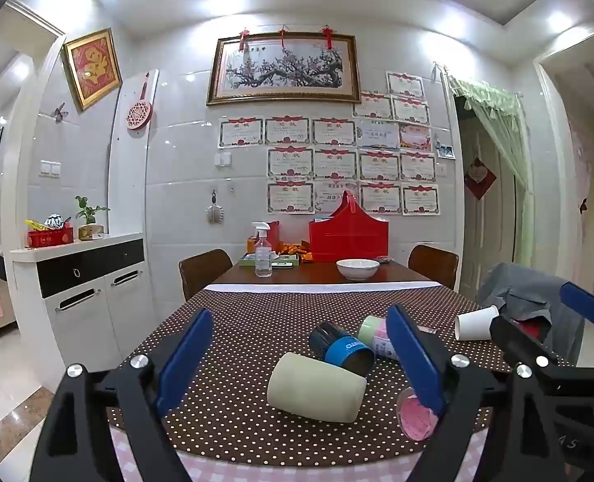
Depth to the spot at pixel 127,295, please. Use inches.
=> 49.7
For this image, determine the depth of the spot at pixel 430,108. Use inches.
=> 55.3
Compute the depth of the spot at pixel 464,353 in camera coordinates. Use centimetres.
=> 36.5
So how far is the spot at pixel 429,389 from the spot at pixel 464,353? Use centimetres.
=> 42.8
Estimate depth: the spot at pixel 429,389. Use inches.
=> 2.8
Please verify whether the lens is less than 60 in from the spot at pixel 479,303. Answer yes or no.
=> Yes
